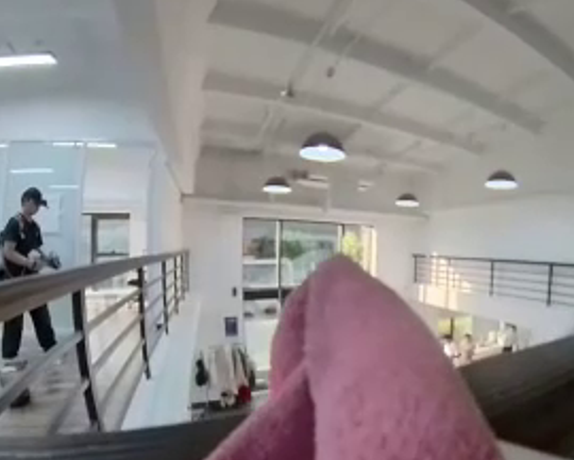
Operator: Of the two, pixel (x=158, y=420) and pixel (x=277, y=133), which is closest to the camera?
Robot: pixel (x=158, y=420)
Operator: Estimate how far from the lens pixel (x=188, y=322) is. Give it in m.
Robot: 4.56 meters
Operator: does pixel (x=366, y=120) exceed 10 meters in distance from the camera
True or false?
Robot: false
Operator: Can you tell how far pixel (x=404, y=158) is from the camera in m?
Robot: 6.87 meters
